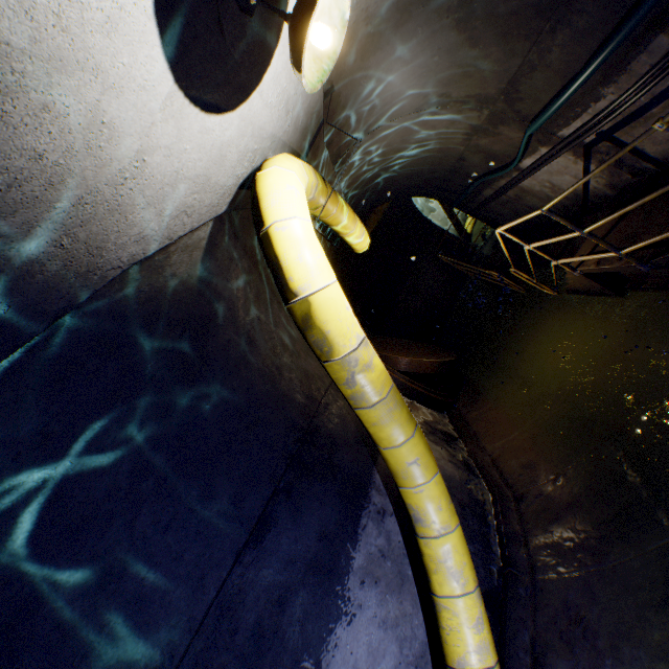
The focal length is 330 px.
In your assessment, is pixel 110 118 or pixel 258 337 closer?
pixel 110 118

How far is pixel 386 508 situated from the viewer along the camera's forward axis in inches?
137

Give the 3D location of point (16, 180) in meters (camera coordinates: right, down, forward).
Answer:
(-1.18, -0.57, 1.24)

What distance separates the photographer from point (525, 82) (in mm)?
3965

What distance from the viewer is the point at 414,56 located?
361 centimetres

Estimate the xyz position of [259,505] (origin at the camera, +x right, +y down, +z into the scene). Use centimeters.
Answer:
(-68, 154, 302)

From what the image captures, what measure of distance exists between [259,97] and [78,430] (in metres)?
2.53

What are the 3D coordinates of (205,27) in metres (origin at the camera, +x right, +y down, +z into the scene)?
(-0.63, -1.50, 1.63)

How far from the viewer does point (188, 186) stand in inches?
84.4

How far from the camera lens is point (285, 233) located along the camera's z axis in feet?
7.47

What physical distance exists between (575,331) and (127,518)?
6.71 m

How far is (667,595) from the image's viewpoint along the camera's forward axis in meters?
2.66

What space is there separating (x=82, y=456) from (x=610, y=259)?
18.9 feet

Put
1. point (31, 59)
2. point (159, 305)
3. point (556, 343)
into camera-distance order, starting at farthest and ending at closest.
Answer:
point (556, 343) → point (159, 305) → point (31, 59)

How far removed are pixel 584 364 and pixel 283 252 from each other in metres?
5.16

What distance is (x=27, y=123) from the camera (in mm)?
1183

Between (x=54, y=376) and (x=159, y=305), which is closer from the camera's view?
(x=54, y=376)

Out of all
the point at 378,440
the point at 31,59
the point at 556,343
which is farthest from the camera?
the point at 556,343

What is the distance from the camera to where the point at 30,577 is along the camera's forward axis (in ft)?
6.57

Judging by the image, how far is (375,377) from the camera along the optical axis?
8.39 feet

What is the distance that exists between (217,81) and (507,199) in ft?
23.5

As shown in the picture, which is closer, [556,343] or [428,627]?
[428,627]

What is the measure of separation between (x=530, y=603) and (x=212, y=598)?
3019mm
